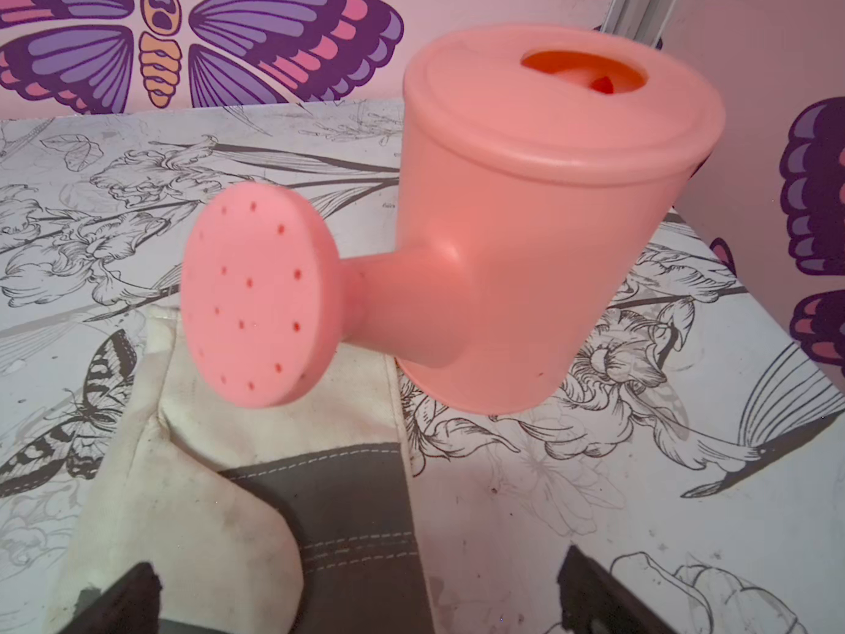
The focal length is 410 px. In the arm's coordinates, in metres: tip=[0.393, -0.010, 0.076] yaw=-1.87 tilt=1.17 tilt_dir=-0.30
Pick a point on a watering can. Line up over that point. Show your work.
Watering can: pixel (562, 129)
Where the gripper would land: (359, 628)
Gap right in the picture: about 0.057 m
Gap up in the picture: about 0.091 m
Picture right, in the arm's axes = (cos(yaw), sin(yaw)) = (cos(-1.87), sin(-1.87)) = (-0.295, -0.956)
Picture up, in the arm's axes = (-sin(yaw), cos(yaw)) = (0.956, -0.295)
Move = gap right * picture right + gap up * picture up = 0.057 * (-0.295, -0.956) + 0.091 * (0.956, -0.295) = (0.070, -0.081) m
New position = tip + move = (0.393, -0.010) + (0.070, -0.081) = (0.463, -0.091) m
Length of the move = sqrt(0.070^2 + (-0.081)^2) = 0.107 m
Lined up to begin with (within 0.02 m)? 0.107 >= 0.02, so no
